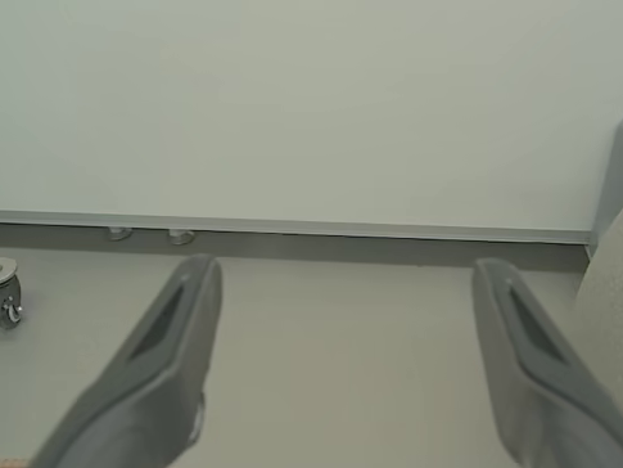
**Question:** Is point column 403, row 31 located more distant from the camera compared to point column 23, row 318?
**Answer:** No.

